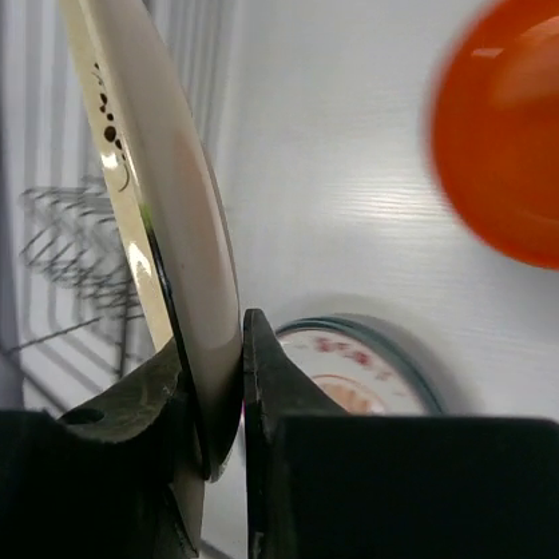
Measured sideways from the fingers, the position of the orange plate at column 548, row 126 is 6.3 in right.
Counting only the direction the gripper points, the orange plate is ahead of the jaw tips by 5.6 in.
